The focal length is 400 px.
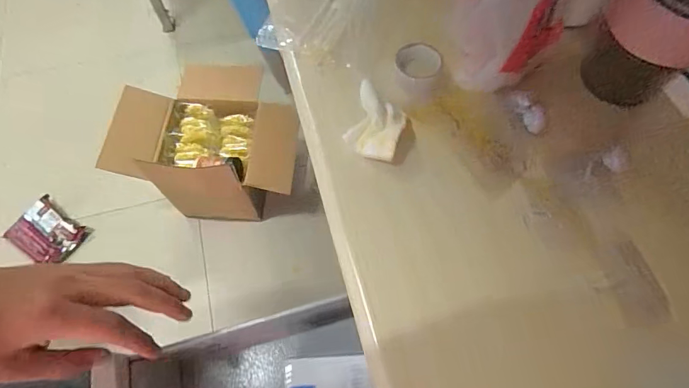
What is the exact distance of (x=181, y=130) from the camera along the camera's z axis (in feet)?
3.295

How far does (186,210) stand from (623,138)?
3.258ft

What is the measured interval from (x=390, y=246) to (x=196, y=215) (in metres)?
0.896

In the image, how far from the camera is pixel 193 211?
107.7cm

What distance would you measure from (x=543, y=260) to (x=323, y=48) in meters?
0.262

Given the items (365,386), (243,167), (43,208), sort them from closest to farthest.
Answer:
(365,386), (243,167), (43,208)

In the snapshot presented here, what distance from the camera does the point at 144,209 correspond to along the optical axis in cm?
108.9

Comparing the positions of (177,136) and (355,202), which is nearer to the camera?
(355,202)

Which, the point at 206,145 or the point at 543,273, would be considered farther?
the point at 206,145

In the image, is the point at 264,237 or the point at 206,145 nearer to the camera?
the point at 206,145

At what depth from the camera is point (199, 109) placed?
3.330 ft

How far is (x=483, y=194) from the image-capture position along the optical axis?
315mm

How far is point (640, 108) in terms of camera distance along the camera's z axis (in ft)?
1.156

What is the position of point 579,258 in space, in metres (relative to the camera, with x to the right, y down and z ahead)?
(0.167, 0.046, 0.282)

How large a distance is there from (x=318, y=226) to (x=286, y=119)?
0.327m

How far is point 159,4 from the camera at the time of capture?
1365 millimetres

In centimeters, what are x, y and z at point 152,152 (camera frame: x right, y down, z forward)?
(-40.3, -8.8, 83.0)

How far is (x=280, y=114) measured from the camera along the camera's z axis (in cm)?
115.3

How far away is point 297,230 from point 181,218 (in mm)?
330

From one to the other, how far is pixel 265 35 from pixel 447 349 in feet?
1.088

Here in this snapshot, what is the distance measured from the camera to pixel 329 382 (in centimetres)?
34.1

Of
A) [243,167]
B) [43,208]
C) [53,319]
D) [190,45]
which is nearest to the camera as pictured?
[53,319]

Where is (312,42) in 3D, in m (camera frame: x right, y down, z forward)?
(-0.031, -0.142, 0.373)
